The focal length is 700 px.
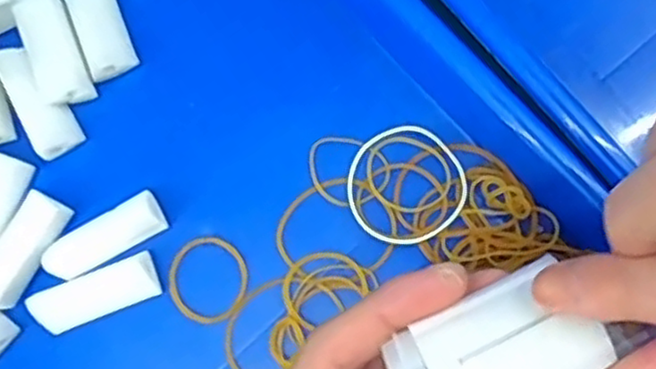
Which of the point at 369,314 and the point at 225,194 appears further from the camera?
the point at 225,194

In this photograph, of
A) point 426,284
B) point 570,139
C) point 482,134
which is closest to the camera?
point 426,284

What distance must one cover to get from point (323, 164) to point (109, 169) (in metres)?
0.088

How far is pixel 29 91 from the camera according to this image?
0.969 feet

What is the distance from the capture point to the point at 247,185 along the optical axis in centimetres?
29.2

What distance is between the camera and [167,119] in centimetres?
30.2

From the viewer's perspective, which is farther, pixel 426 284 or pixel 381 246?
pixel 381 246

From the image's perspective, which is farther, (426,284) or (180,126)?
(180,126)

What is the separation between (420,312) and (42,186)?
0.182 meters

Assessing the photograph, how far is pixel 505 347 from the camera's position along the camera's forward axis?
17.2cm

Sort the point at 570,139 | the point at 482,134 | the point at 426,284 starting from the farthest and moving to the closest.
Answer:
the point at 482,134 > the point at 570,139 > the point at 426,284

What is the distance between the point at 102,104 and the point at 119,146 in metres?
0.019

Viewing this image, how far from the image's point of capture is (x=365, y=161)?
286mm

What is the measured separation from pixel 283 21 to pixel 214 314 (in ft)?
0.407

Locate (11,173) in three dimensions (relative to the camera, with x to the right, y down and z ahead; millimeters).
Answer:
(-126, -4, 300)

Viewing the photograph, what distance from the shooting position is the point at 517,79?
0.856 ft

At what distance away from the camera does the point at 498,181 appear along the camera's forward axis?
0.272 metres

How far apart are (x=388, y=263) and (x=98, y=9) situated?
160mm

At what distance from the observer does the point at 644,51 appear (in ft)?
0.921

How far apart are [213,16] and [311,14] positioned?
4.2 cm

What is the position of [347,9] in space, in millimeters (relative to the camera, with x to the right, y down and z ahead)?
(9, -74, 296)

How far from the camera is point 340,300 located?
27.8 centimetres

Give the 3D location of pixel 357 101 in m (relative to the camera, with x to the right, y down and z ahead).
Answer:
(0.013, -0.035, 0.293)
